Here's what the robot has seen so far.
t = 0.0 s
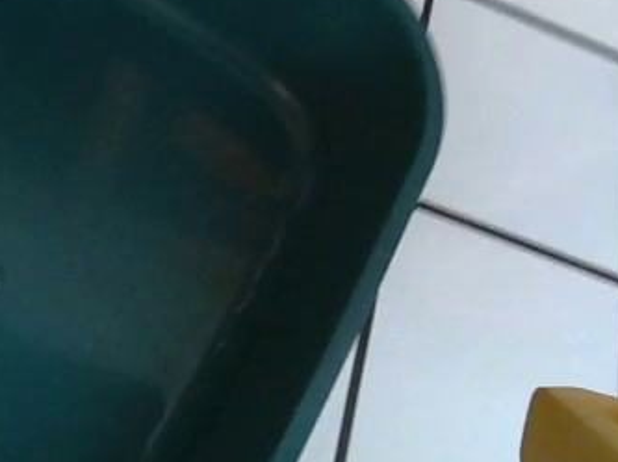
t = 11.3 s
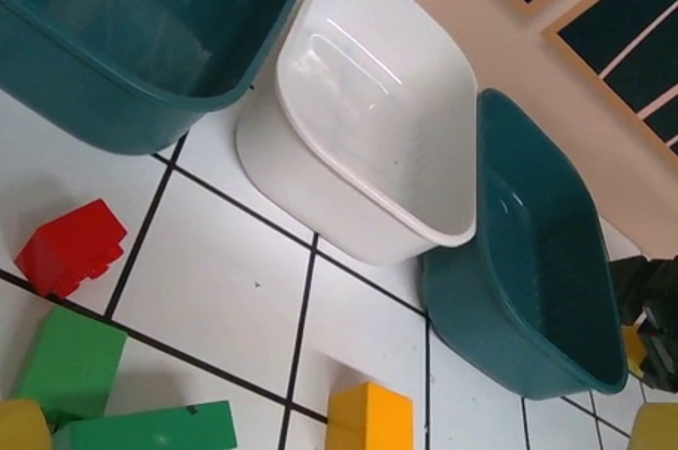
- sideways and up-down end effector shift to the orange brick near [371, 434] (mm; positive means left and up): [-17, -145]
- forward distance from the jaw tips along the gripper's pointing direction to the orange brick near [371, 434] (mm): 136
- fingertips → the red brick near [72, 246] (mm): 171
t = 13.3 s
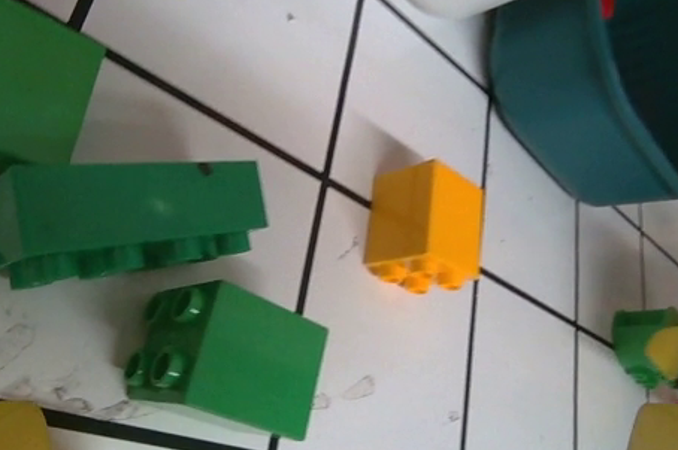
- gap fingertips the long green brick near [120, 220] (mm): 71
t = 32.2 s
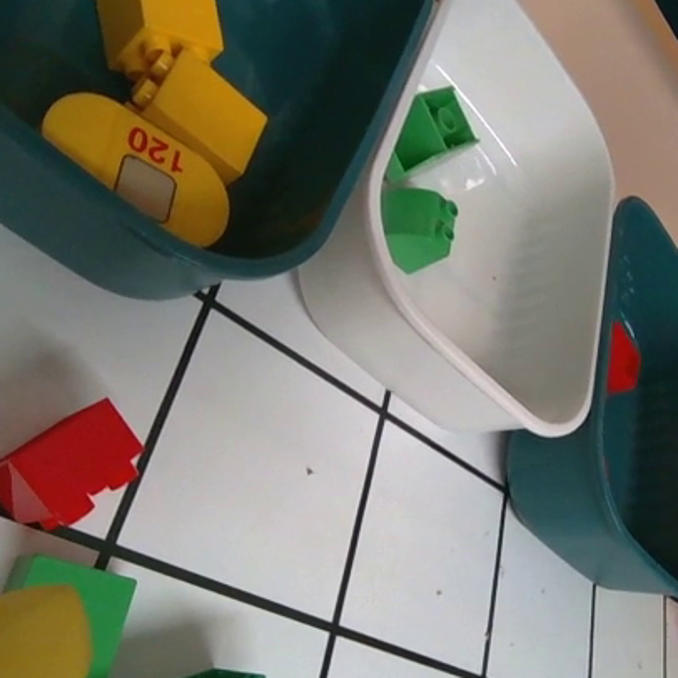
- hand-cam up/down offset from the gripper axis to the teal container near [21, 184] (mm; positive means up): +41
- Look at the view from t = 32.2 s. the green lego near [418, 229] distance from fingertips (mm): 254
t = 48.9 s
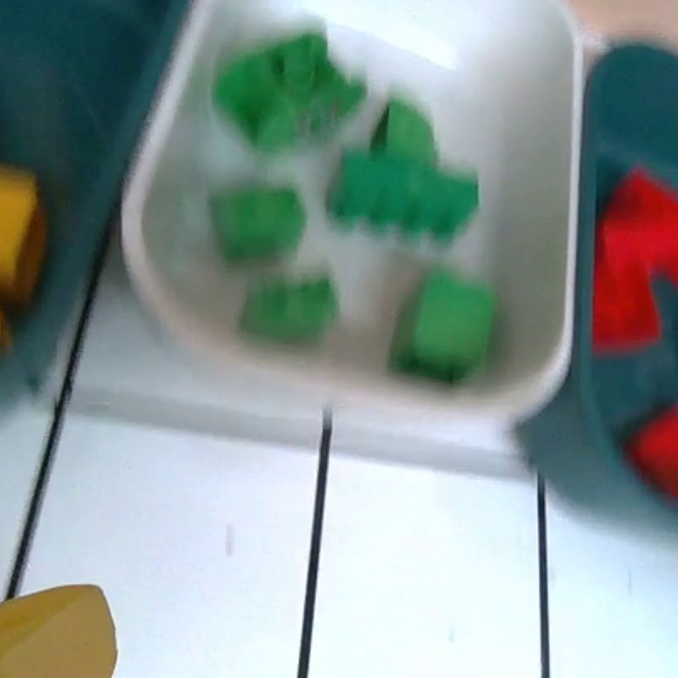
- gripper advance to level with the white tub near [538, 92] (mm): 291
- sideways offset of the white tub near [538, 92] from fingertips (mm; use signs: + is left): -66
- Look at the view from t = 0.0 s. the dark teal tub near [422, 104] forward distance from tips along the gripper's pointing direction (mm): 122
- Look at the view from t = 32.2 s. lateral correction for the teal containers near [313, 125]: left
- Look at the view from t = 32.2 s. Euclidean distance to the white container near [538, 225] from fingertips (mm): 380
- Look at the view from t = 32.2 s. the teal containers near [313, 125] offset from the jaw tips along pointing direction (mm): 247
